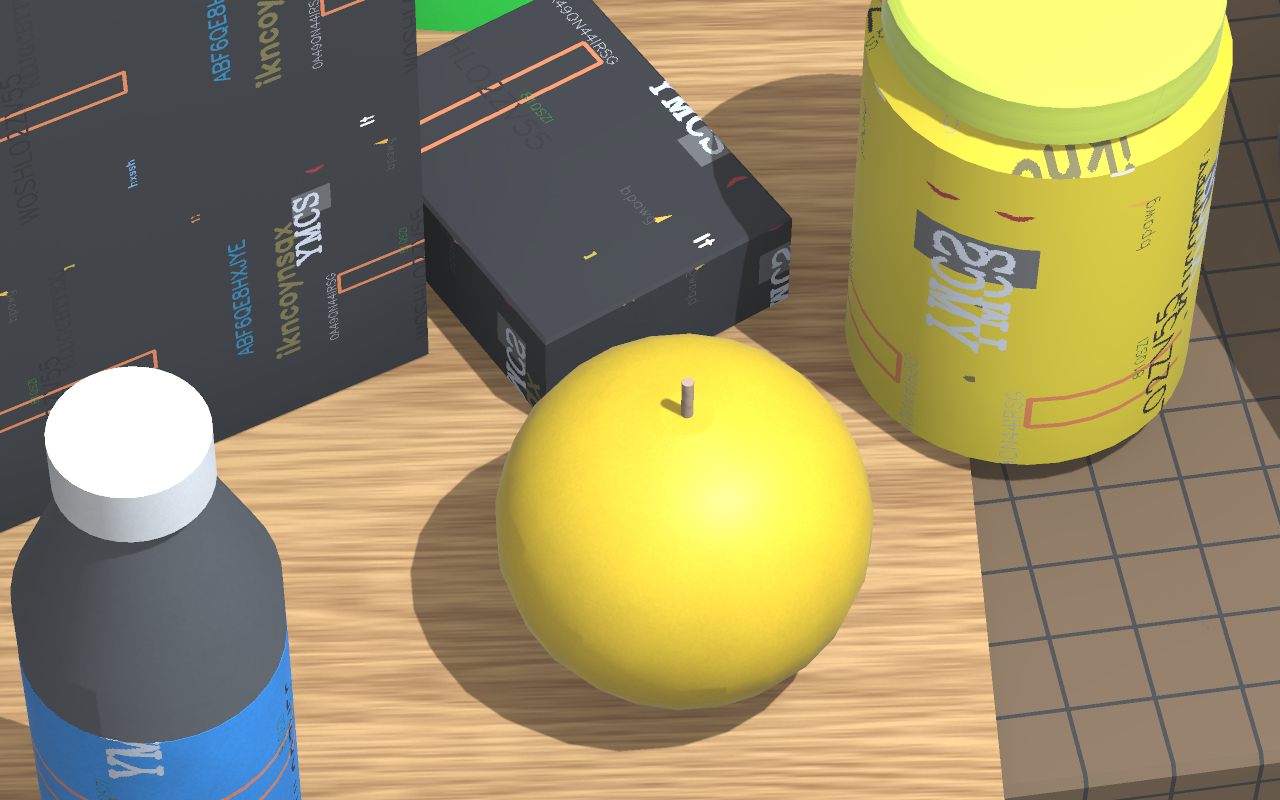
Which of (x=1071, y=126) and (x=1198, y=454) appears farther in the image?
(x=1198, y=454)

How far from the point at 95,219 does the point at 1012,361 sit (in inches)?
7.68

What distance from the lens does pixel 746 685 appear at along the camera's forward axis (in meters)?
0.97

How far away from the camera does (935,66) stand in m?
0.96

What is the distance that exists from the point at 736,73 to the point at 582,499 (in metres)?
0.19

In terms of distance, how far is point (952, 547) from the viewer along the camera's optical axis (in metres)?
1.03

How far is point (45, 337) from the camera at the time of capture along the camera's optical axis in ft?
3.25

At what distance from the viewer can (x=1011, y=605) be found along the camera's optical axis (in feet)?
3.37

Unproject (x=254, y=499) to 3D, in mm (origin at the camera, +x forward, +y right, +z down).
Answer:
(1039, -83, 22)

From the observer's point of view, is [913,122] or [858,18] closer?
[913,122]

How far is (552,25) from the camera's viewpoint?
108.8cm

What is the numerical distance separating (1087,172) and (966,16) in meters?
0.04

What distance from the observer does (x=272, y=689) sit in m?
0.90

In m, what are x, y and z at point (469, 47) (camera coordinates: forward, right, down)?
(1.084, -0.039, -0.080)

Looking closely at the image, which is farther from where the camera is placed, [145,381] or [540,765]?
[540,765]

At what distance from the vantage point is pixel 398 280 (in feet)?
3.41

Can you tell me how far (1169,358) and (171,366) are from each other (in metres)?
0.21

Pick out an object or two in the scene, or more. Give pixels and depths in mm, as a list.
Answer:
- bottle [151, 609]: 869 mm
